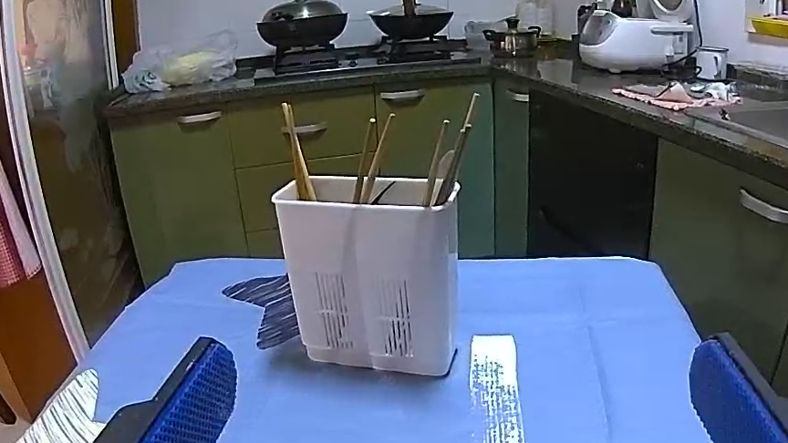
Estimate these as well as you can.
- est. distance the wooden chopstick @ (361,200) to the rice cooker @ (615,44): 129.6 cm
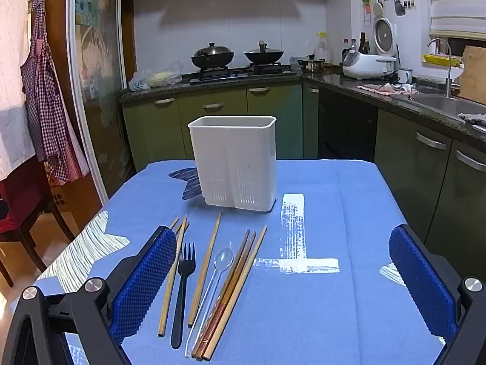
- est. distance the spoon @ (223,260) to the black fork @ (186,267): 5.6 cm
